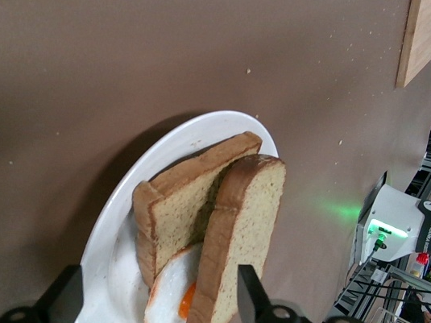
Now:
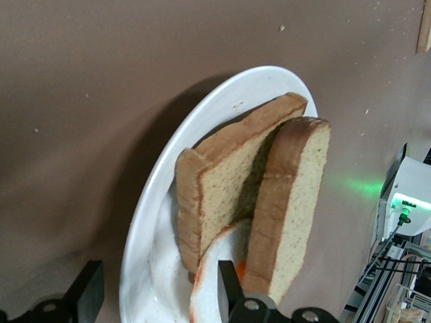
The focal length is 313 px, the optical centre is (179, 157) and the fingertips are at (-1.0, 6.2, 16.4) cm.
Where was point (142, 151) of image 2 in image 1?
[106, 179]
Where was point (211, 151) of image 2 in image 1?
[164, 184]
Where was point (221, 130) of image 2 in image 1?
[177, 165]
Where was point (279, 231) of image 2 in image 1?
[224, 257]
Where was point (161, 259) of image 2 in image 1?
[121, 274]
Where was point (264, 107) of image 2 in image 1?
[221, 145]
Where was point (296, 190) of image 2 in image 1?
[242, 221]
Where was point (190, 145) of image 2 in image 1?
[147, 178]
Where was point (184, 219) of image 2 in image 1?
[141, 240]
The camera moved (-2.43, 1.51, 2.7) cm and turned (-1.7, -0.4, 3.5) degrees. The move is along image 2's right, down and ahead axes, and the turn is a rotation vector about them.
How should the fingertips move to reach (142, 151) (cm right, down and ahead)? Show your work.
Match in image 1: (106, 179)
Lens distortion: small
Without the rotation = (106, 179) rotated by (1.7, 0.4, -3.5) degrees = (110, 174)
Disparity in x = 110 - 142 = -32 px
Pixels from centre = 110 - 179 = -69 px
Depth = (focal length * move right - pixels from centre * move ahead) / disparity = (313 * (-2.43) - (-69) * 2.7) / (-32) = (-760.59 - (-186.3)) / (-32) = -574.29 / (-32) = 17.9 cm
Right of the camera = (x - centre x) * depth / focal length = (142 - 179) * 17.9 / 313 = -2.1 cm
Down from the camera = (y - centre y) * depth / focal length = (151 - 157) * 17.9 / 313 = -0.3 cm
Offset = (right, down, depth) - fingertips = (-2.1, -0.3, 17.9) - (-1.0, 6.2, 16.4) = (-1.1, -6.5, 1.5) cm
If I closed now, would that point be between the fingertips? no
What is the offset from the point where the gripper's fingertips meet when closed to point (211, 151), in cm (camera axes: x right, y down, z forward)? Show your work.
Match in image 1: (164, 184)
Lens distortion: small
Without the rotation = (164, 184) rotated by (1.7, 0.4, -3.5) degrees = (168, 175)
Disparity in x = 168 - 211 = -43 px
Pixels from centre = 168 - 179 = -11 px
Depth = (focal length * move right - pixels from centre * move ahead) / disparity = (313 * (-2.43) - (-11) * 2.7) / (-43) = (-760.59 - (-29.7)) / (-43) = -730.89 / (-43) = 17.0 cm
Right of the camera = (x - centre x) * depth / focal length = (211 - 179) * 17.0 / 313 = 1.7 cm
Down from the camera = (y - centre y) * depth / focal length = (151 - 157) * 17.0 / 313 = -0.3 cm
Offset = (right, down, depth) - fingertips = (1.7, -0.3, 17.0) - (-1.0, 6.2, 16.4) = (2.7, -6.5, 0.6) cm
If I closed now, would that point be between the fingertips? no
